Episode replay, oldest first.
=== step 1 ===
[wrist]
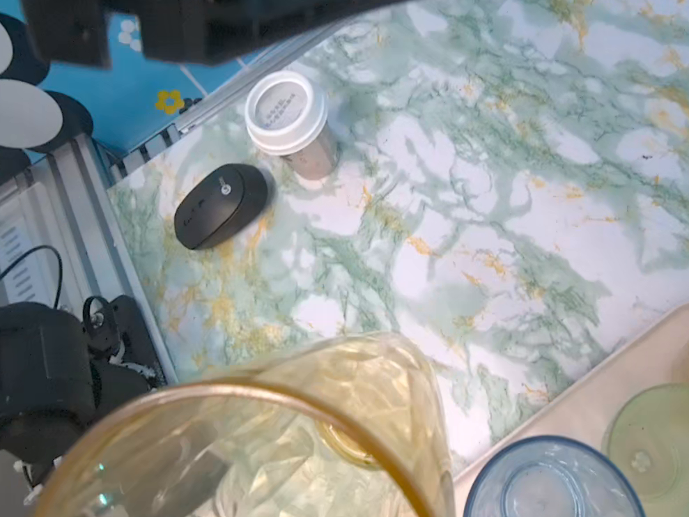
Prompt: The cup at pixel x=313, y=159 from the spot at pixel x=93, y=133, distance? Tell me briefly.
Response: About 30.5 centimeters.

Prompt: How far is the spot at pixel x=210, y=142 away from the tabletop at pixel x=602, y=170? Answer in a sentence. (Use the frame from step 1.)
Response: The distance is about 40.3 centimeters.

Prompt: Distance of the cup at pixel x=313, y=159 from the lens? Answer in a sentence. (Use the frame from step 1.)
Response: The depth is 45.4 centimeters.

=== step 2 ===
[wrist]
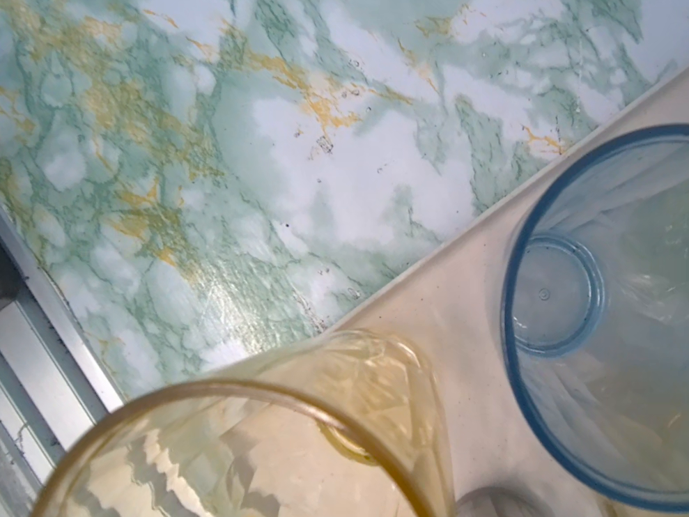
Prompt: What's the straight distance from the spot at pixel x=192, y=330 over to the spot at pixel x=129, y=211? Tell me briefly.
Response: ~6.8 centimeters

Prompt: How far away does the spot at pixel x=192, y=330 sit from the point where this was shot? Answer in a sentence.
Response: It's roughly 26.7 centimeters from the lens.

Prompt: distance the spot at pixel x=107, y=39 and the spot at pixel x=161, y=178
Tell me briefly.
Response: 7.4 centimeters or so.

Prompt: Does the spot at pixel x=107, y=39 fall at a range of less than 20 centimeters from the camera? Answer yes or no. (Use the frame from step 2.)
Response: No

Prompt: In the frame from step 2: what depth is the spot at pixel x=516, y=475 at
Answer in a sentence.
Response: The camera is 22.9 centimeters from the spot at pixel x=516, y=475.

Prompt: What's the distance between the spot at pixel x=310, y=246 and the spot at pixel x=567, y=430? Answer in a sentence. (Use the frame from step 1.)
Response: That's roughly 27.3 centimeters.

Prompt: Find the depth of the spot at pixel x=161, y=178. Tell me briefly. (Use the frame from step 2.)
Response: Somewhere near 27.4 centimeters.

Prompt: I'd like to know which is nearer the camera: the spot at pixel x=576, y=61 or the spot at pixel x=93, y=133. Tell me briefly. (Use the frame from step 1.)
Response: Looks like the spot at pixel x=576, y=61.

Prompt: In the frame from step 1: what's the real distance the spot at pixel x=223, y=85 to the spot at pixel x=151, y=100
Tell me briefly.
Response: Roughly 9.0 centimeters.

